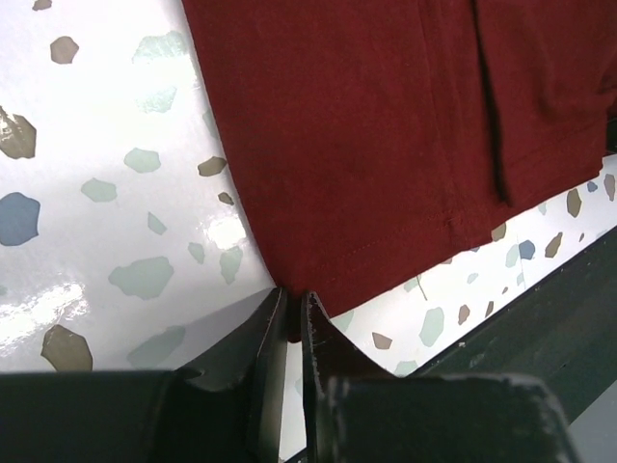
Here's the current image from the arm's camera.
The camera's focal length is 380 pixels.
In camera coordinates, the spot at (206, 339) has a depth of 14.0 cm.
The camera sees the spot at (472, 383) at a depth of 3.3 cm.
The spot at (140, 315) lies at roughly 12.8 cm from the camera.
Of the spot at (520, 121) and the spot at (153, 277), the more remote from the camera is the spot at (520, 121).
Relative to the camera, the spot at (28, 221) sits at a depth of 11.0 cm.
Along the camera's viewing axis, the spot at (308, 302) is 12.4 cm out.
A string stretched from the spot at (153, 277) to the spot at (140, 315) would measure 1.4 cm.
The straight-line distance between the spot at (308, 302) and the spot at (472, 383) is 9.2 cm.
